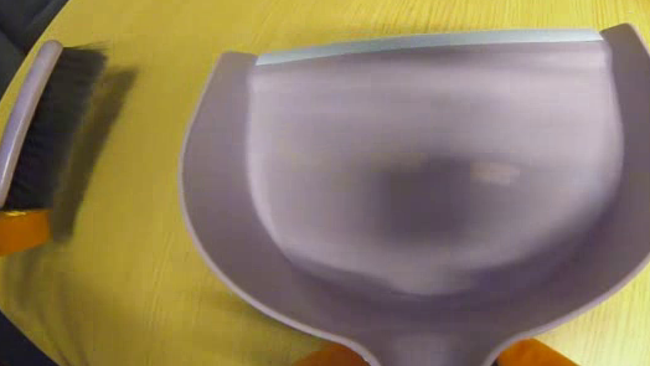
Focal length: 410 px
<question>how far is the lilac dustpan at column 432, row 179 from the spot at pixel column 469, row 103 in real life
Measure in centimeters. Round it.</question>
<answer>about 4 cm</answer>
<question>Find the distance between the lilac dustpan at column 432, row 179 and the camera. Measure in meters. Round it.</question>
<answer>about 0.16 m</answer>
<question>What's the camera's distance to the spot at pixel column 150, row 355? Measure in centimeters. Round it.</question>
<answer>about 18 cm</answer>
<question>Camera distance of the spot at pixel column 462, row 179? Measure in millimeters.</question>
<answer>about 157 mm</answer>
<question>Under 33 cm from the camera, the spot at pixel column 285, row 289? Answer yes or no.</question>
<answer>yes</answer>
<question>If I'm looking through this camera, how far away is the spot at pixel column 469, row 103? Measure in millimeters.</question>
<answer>about 161 mm</answer>
